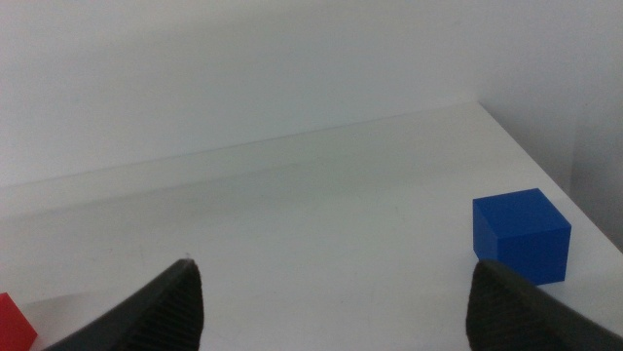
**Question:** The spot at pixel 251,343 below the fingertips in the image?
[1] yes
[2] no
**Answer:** [1]

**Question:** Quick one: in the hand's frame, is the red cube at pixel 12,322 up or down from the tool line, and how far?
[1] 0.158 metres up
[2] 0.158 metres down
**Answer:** [2]

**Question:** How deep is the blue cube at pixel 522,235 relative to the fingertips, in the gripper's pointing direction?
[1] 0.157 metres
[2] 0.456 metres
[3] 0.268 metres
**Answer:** [1]

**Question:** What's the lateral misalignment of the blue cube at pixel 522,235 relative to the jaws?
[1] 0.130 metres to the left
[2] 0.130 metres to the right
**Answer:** [2]

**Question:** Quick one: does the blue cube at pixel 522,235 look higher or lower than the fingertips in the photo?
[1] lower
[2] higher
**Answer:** [2]

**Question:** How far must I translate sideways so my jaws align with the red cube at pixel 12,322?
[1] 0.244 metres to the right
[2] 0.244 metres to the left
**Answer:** [2]

